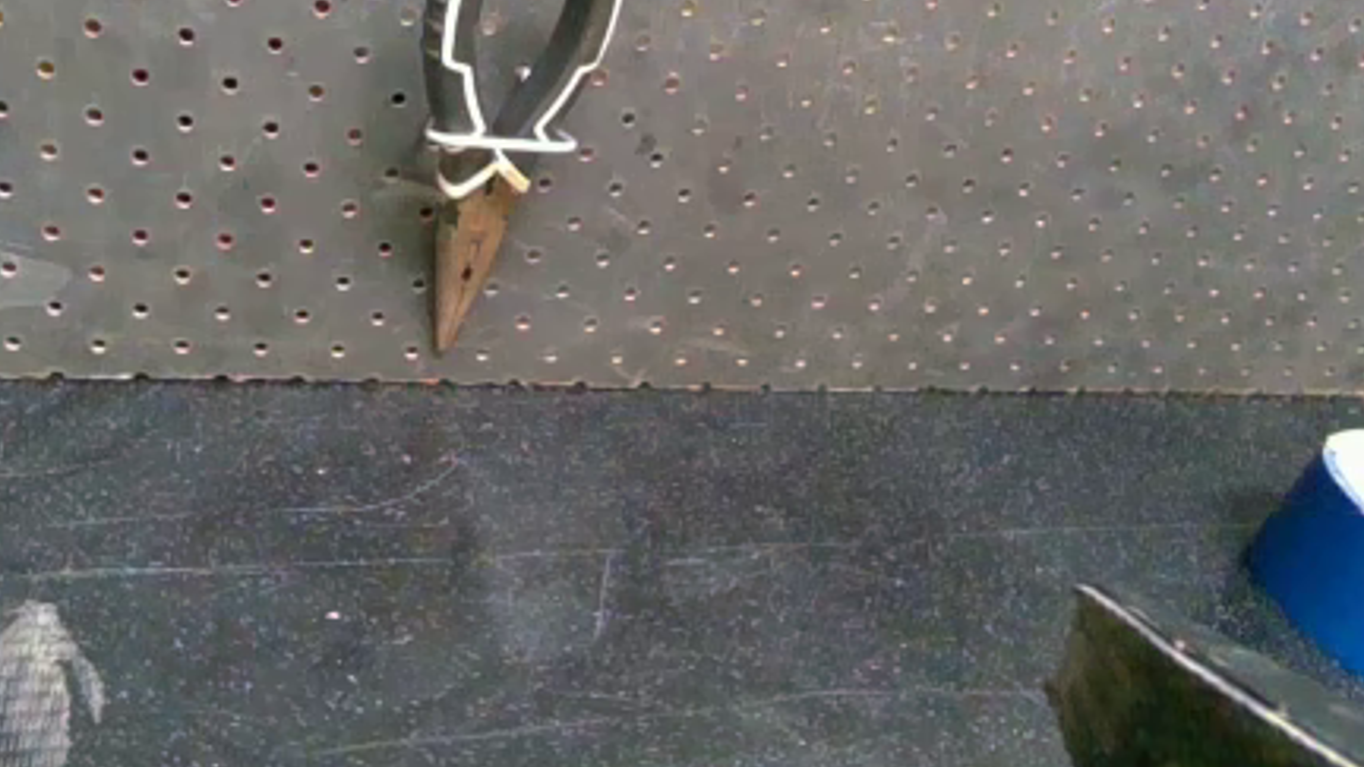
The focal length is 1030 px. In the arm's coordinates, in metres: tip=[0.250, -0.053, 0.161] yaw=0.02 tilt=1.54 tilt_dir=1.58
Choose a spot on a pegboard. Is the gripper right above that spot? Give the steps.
Pegboard: at (1059, 118)
Spot straight below the gripper: below the picture
Gap right in the picture ≈ 0.187 m
Gap up in the picture ≈ 0.314 m
Picture right, in the arm's axes = (cos(yaw), sin(yaw)) = (cos(0.02), sin(0.02)) = (1.000, 0.020)
Picture up, in the arm's axes = (-sin(yaw), cos(yaw)) = (-0.020, 1.000)
Move = gap right × picture right + gap up × picture up = 0.187 × (1.000, 0.020) + 0.314 × (-0.020, 1.000) = (0.181, 0.318) m
New position = tip + move = (0.250, -0.053) + (0.181, 0.318) = (0.431, 0.265) m
Distance to move = √(0.181² + 0.318²) = 0.366 m
Lined up (within 0.02 m)? 0.366 ≥ 0.02, so no
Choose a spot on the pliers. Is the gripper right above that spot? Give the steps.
Pliers: at (478, 140)
Spot straight below the gripper: below the picture
Gap right in the picture ≈ -0.024 m
Gap up in the picture ≈ 0.216 m
Picture right, in the arm's axes = (cos(yaw), sin(yaw)) = (cos(0.02), sin(0.02)) = (1.000, 0.020)
Picture up, in the arm's axes = (-sin(yaw), cos(yaw)) = (-0.020, 1.000)
Move = gap right × picture right + gap up × picture up = -0.024 × (1.000, 0.020) + 0.216 × (-0.020, 1.000) = (-0.028, 0.216) m
New position = tip + move = (0.250, -0.053) + (-0.028, 0.216) = (0.222, 0.163) m
Distance to move = √((-0.028)² + 0.216²) = 0.218 m
Lined up (within 0.02 m)? 0.218 ≥ 0.02, so no
